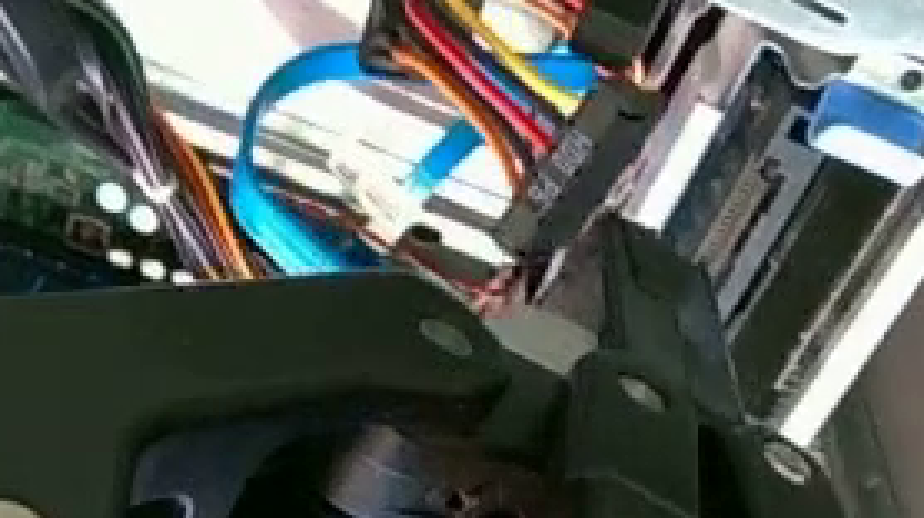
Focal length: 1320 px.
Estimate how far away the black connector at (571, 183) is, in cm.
16.1
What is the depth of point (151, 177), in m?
0.283
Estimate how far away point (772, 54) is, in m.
0.198
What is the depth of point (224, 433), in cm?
9.7
